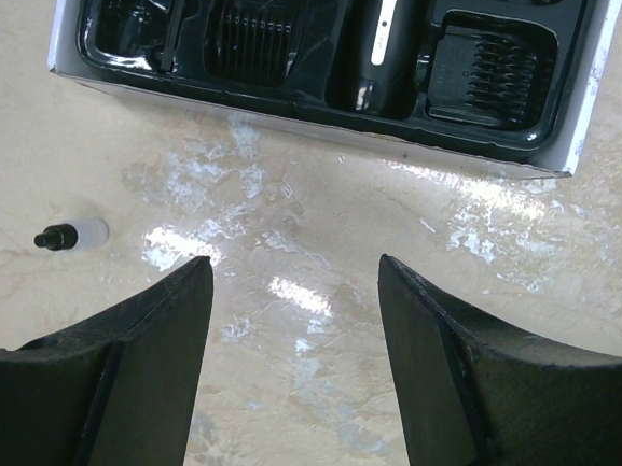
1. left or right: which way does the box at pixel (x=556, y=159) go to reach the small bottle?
Left
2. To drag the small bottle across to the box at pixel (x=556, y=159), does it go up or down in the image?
Up
